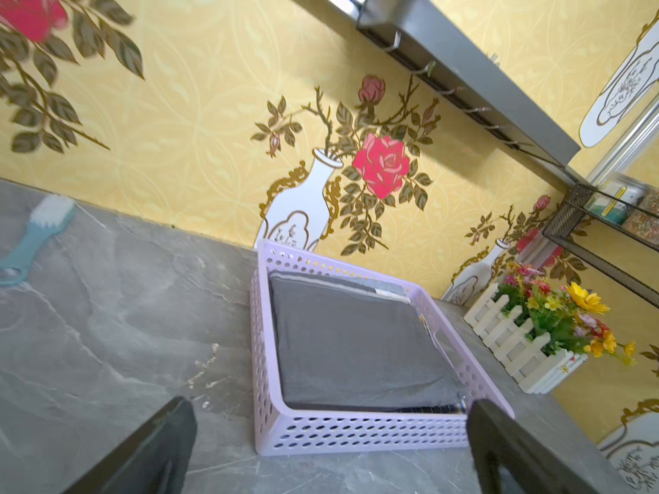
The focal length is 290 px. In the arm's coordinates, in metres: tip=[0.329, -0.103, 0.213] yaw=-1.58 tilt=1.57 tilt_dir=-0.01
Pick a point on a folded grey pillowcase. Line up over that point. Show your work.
Folded grey pillowcase: pixel (354, 349)
Going straight down, the gripper lands: below the image
Gap right in the image ≈ 0.114 m
Gap up in the image ≈ 0.221 m
Image right, in the arm's axes = (cos(yaw), sin(yaw)) = (cos(-1.58), sin(-1.58)) = (-0.009, -1.000)
Image up, in the arm's axes = (-sin(yaw), cos(yaw)) = (1.000, -0.009)
Move = gap right · image right + gap up · image up = 0.114 · (-0.009, -1.000) + 0.221 · (1.000, -0.009) = (0.220, -0.116) m
New position = tip + move = (0.329, -0.103) + (0.220, -0.116) = (0.549, -0.219) m
Distance to move = √(0.220² + (-0.116)²) = 0.249 m
Lined up already (within 0.02 m)? 0.249 ≥ 0.02, so no
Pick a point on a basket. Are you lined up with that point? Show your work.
Basket: pixel (358, 433)
Going straight down, the gripper lands: below the image
Gap right in the image ≈ 0.116 m
Gap up in the image ≈ 0.123 m
Image right, in the arm's axes = (cos(yaw), sin(yaw)) = (cos(-1.58), sin(-1.58)) = (-0.009, -1.000)
Image up, in the arm's axes = (-sin(yaw), cos(yaw)) = (1.000, -0.009)
Move = gap right · image right + gap up · image up = 0.116 · (-0.009, -1.000) + 0.123 · (1.000, -0.009) = (0.122, -0.117) m
New position = tip + move = (0.329, -0.103) + (0.122, -0.117) = (0.451, -0.220) m
Distance to move = √(0.122² + (-0.117)²) = 0.169 m
Lined up (within 0.02 m)? 0.169 ≥ 0.02, so no
